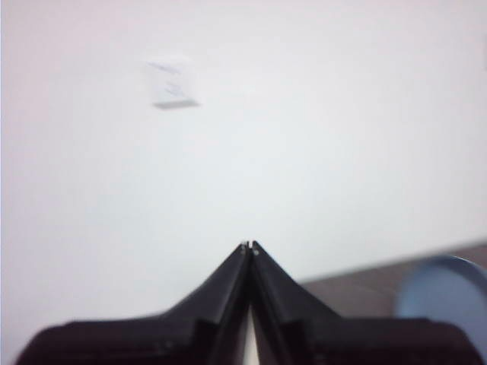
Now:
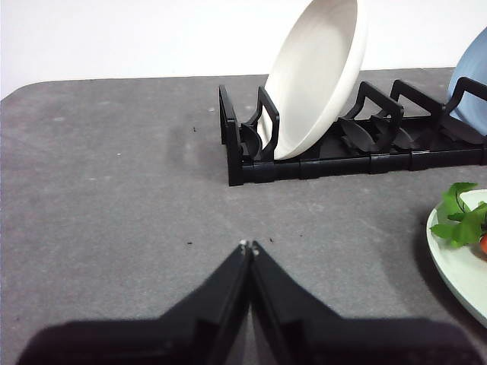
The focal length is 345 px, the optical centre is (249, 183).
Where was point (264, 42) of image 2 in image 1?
hidden
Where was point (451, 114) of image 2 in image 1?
hidden
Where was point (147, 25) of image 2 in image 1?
[137, 276]
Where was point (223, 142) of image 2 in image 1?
out of view
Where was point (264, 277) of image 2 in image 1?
on the gripper
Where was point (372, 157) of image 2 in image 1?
out of view
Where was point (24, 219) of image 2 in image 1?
out of view
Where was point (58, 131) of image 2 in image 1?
out of view
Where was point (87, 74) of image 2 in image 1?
hidden
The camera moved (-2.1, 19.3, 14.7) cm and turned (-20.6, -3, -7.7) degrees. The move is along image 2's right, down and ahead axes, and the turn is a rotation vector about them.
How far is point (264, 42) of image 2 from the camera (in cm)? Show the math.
Same point in image 1: hidden, so can't triangulate
Depth ≈ 72.1 cm
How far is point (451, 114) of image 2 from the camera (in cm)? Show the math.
Same point in image 1: hidden, so can't triangulate
Depth ≈ 49.7 cm
